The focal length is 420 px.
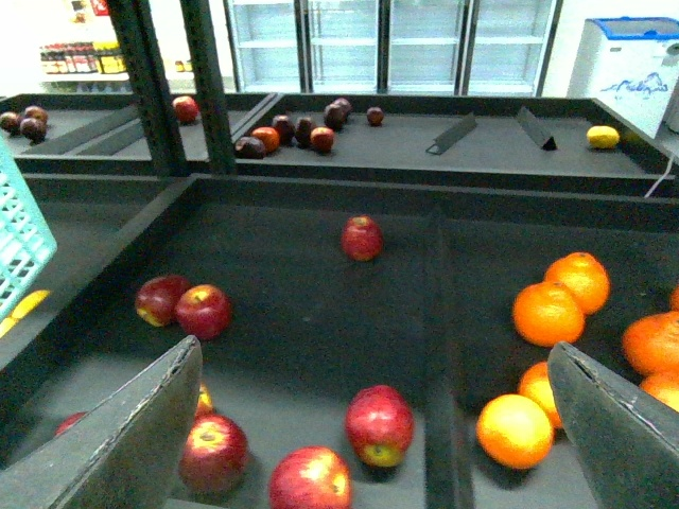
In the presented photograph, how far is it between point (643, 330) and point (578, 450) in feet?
1.929

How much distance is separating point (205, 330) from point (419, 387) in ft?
1.062

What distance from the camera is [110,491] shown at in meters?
0.067

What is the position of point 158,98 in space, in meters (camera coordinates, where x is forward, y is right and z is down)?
(0.958, -0.415, -0.369)

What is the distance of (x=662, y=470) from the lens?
6.9 centimetres

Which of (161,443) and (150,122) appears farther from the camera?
(150,122)

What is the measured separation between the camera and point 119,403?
74mm

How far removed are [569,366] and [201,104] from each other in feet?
3.394

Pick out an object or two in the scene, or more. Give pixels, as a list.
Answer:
- lemon [604, 135]

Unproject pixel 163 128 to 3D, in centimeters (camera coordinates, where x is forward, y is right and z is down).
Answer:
(100.1, -42.0, -31.2)

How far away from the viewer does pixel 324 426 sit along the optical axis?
525 millimetres

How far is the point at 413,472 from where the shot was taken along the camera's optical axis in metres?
0.468

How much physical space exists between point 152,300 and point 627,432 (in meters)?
0.668

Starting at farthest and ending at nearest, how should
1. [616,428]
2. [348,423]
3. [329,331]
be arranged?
[329,331] > [348,423] > [616,428]

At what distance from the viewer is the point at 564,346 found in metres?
0.095

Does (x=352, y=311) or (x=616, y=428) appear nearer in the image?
(x=616, y=428)

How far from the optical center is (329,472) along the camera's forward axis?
1.328 feet

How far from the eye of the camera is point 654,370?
53.1cm
